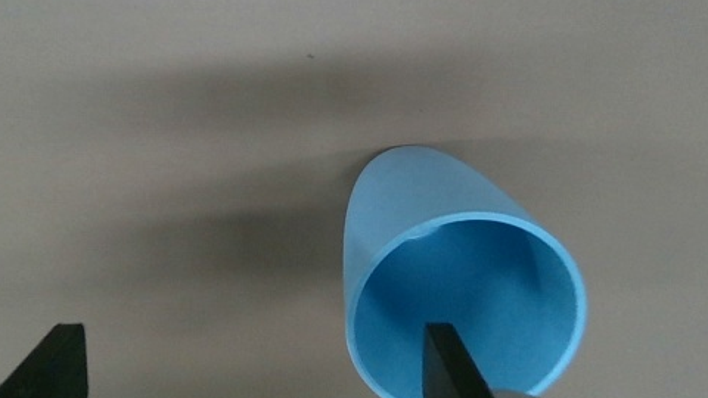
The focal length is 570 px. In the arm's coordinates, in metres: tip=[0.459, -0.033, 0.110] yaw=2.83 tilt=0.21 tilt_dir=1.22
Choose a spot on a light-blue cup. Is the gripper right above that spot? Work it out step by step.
Light-blue cup: at (440, 246)
Going straight down, the gripper lands at: (272, 175)
Error right in the picture: about 0.080 m
Error up in the picture: about -0.031 m
Picture right, in the arm's axes = (cos(yaw), sin(yaw)) = (cos(2.83), sin(2.83)) = (-0.952, 0.307)
Picture up, in the arm's axes = (-sin(yaw), cos(yaw)) = (-0.307, -0.952)
Move = error right * picture right + error up * picture up = 0.080 * (-0.952, 0.307) + (-0.031) * (-0.307, -0.952) = (-0.067, 0.054) m
Target = tip + move = (0.459, -0.033) + (-0.067, 0.054) = (0.392, 0.021) m
Length of the move = sqrt((-0.067)^2 + 0.054^2) = 0.086 m
Lined up (within 0.02 m)? 0.086 >= 0.02, so no
